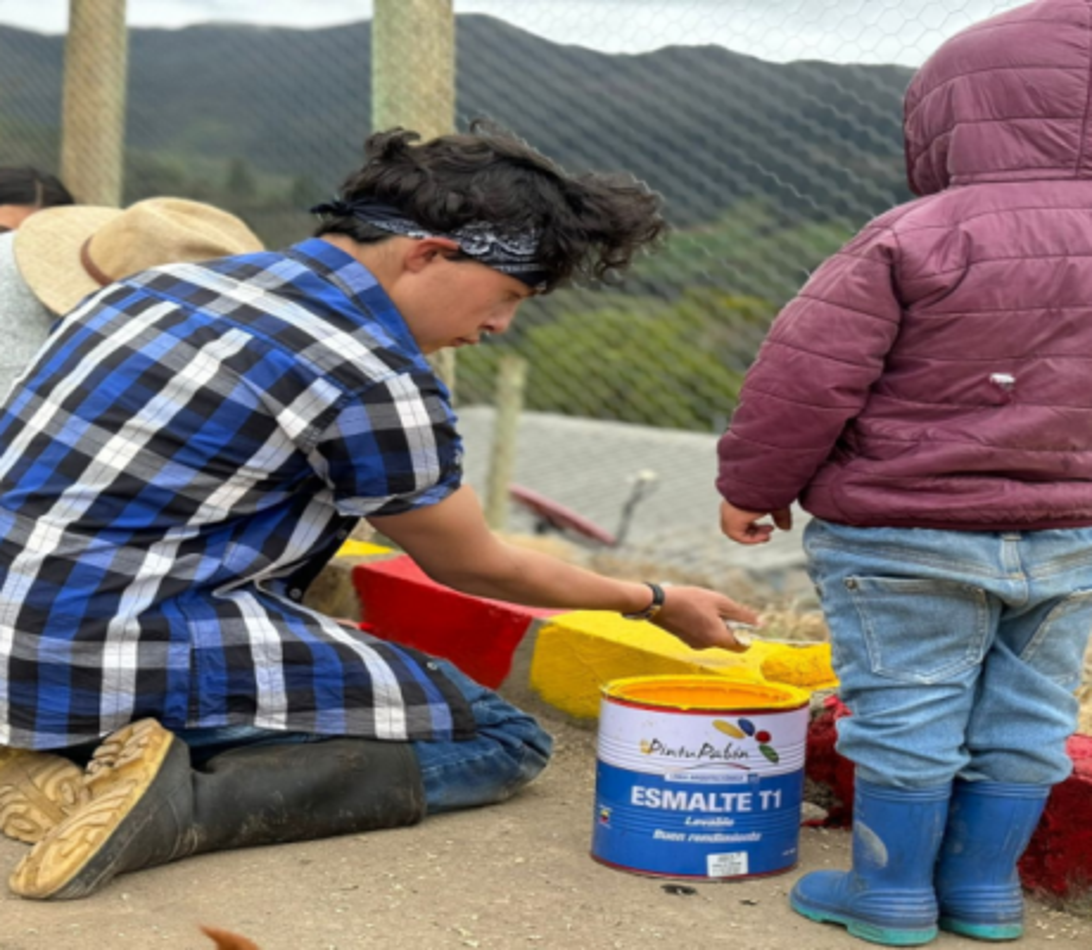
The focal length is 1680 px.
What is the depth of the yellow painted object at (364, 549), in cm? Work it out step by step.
Edge pixels: (337, 551), (394, 551)
Physical span ≈ 14.7 cm
Span in the image = 394 - 337 = 57 px
Distance = focal length * physical span / span in the image = 1680 * 14.7 / 57 = 433.3 cm
